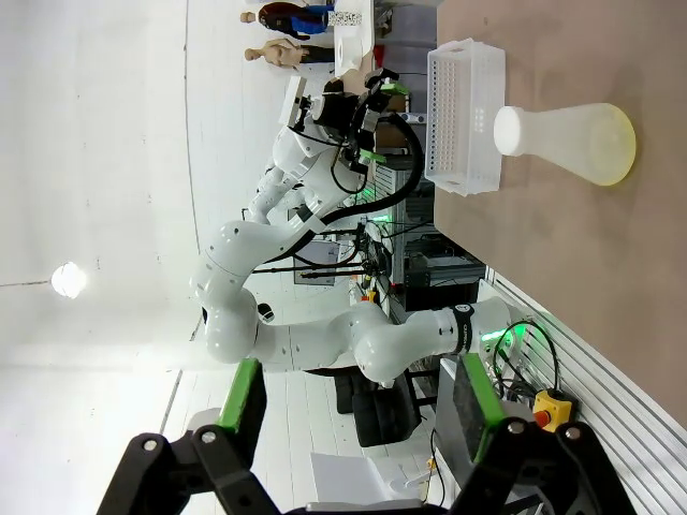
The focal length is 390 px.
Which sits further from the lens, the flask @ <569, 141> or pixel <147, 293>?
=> pixel <147, 293>
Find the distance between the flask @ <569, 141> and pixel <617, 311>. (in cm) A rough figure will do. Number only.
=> 23
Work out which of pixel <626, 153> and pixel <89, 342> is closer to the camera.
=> pixel <626, 153>
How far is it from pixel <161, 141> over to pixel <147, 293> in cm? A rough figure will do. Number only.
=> 184
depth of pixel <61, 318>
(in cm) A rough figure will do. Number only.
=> 383
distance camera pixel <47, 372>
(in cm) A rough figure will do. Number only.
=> 286
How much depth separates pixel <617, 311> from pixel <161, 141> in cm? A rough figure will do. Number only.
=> 352
